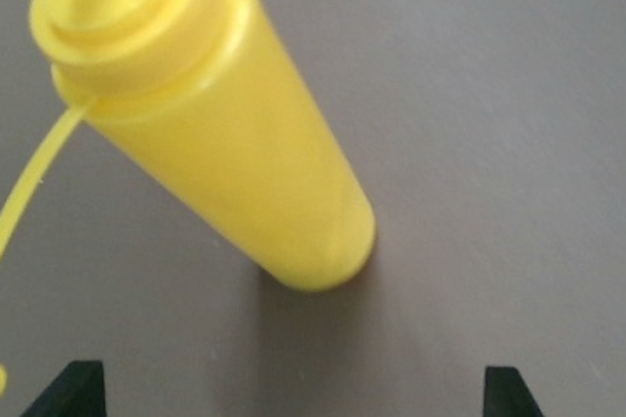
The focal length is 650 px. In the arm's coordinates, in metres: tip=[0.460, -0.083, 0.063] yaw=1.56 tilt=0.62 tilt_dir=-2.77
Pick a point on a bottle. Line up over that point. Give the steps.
Bottle: at (207, 115)
Spot straight below the gripper: (362, 398)
Offset right in the picture ≈ 0.000 m
Offset up in the picture ≈ 0.046 m
Picture right, in the arm's axes = (cos(yaw), sin(yaw)) = (cos(1.56), sin(1.56)) = (0.011, 1.000)
Picture up, in the arm's axes = (-sin(yaw), cos(yaw)) = (-1.000, 0.011)
Move = offset right · picture right + offset up · picture up = 0.000 · (0.011, 1.000) + 0.046 · (-1.000, 0.011) = (-0.046, 0.001) m
New position = tip + move = (0.460, -0.083) + (-0.046, 0.001) = (0.414, -0.082) m
Distance to move = √((-0.046)² + 0.001²) = 0.046 m
Lined up before moving (within 0.02 m)? 0.046 ≥ 0.02, so no
